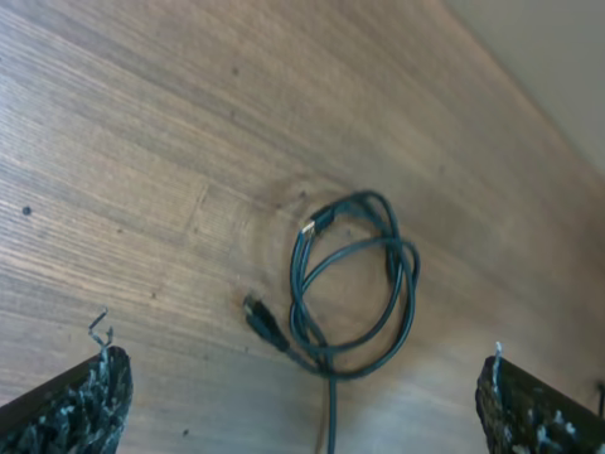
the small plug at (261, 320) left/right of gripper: Left.
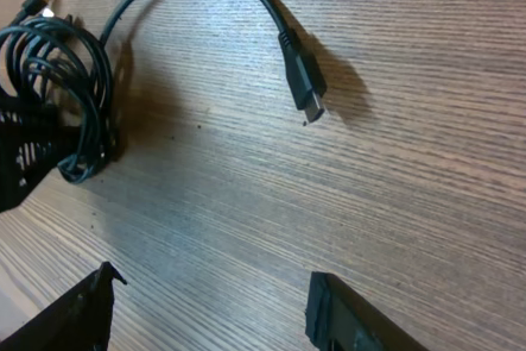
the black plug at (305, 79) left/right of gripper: Right.
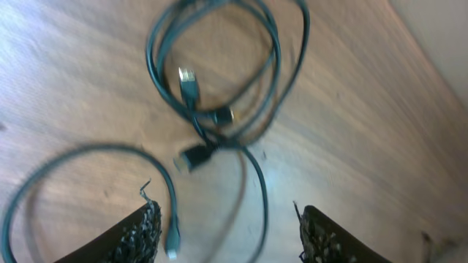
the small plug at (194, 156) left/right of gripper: Left.
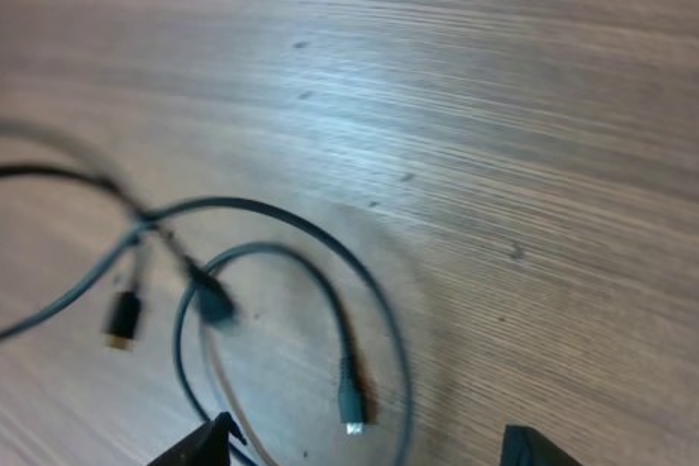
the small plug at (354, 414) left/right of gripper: Left.
